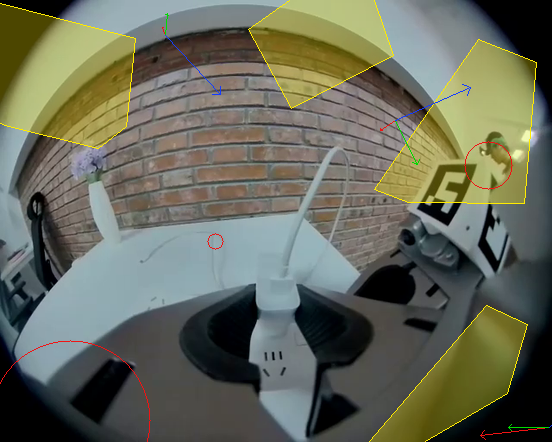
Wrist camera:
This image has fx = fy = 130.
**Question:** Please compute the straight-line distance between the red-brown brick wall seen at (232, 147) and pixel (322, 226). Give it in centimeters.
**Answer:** 46.9 centimeters

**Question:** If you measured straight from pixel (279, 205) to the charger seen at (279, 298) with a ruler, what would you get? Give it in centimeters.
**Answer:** 40.2 centimeters

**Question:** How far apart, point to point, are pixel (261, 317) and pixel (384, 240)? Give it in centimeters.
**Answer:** 99.4 centimeters

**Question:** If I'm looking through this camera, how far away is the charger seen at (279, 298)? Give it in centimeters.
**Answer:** 9.2 centimeters

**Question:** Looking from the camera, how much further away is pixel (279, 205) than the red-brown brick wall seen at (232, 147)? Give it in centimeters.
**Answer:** 11.2 centimeters

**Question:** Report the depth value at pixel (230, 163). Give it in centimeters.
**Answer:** 38.4 centimeters

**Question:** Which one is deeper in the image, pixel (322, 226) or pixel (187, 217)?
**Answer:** pixel (322, 226)

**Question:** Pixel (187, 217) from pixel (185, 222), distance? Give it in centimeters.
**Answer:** 2.3 centimeters

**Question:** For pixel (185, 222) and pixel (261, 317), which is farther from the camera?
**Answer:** pixel (185, 222)

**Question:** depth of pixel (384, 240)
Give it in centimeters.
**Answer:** 73.8 centimeters

